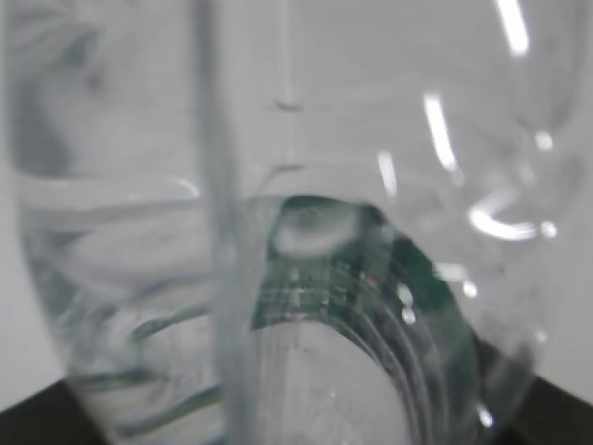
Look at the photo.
The depth of the point at [542, 387] is 2.9 in.
In the depth comparison of the point at [509, 390] and the point at [15, 348], the closer one is the point at [509, 390].
From where the picture was taken, the point at [20, 349] is about 11.8 in away.
In terms of distance to the camera, between the point at [50, 355] and the point at [27, 423] the larger belongs to the point at [50, 355].
The actual distance between the point at [523, 385] and the point at [50, 355] is close to 13.5 in.
Measured from the camera, the point at [523, 385] is 3.0 in away.
